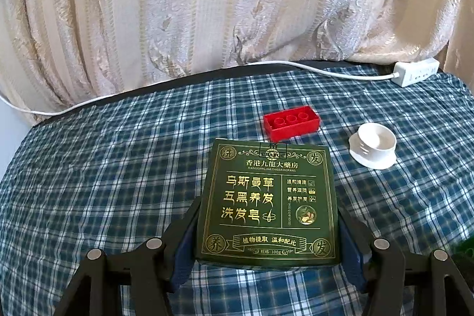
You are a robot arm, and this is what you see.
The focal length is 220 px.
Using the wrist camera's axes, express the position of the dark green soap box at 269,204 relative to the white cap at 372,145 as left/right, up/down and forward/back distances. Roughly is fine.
12 centimetres left / 3 centimetres down / 13 centimetres back

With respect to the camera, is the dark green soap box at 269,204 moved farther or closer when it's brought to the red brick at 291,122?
farther

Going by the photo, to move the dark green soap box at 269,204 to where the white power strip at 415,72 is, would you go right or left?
right

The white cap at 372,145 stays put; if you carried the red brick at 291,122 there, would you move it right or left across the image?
right

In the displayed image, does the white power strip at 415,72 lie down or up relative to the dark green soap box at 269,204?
up

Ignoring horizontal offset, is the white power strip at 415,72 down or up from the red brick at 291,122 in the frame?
up

